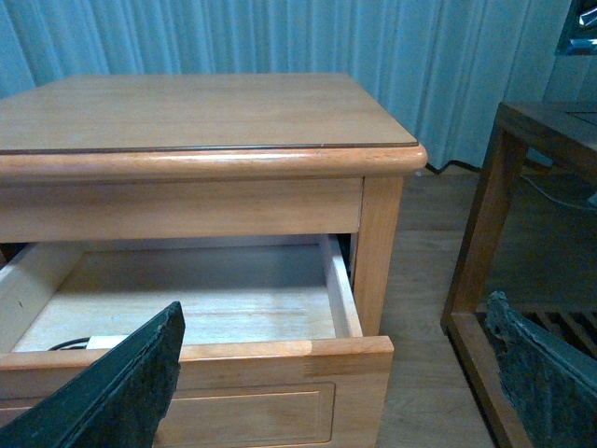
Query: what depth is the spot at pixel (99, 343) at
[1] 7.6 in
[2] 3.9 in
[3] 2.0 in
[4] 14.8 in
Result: 4
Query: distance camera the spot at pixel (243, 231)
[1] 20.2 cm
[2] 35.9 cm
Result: 2
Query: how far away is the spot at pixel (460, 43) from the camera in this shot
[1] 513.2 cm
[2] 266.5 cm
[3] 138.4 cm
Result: 3
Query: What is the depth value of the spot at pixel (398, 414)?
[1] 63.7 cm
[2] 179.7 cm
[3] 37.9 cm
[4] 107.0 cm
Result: 1
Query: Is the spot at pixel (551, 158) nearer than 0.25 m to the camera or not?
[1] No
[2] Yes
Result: 1
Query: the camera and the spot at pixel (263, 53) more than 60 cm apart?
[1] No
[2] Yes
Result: 2
